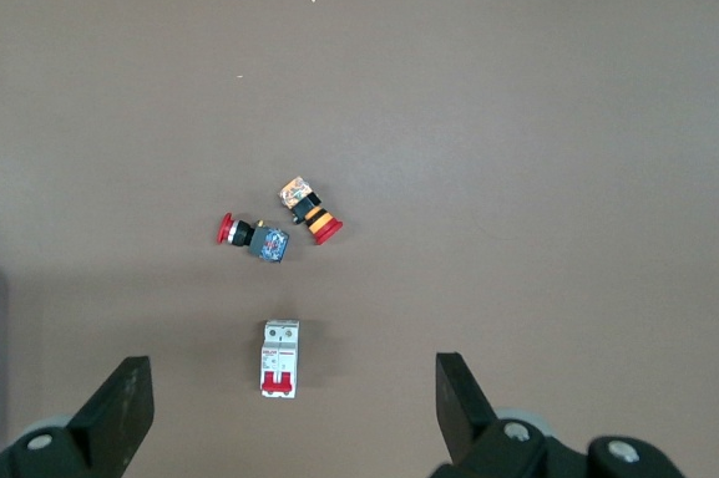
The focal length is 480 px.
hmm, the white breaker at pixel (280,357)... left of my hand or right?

left

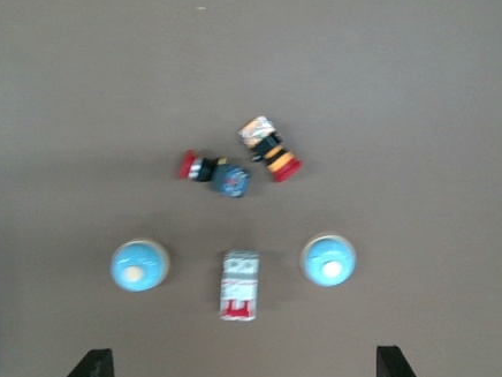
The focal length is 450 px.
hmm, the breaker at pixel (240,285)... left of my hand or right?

left

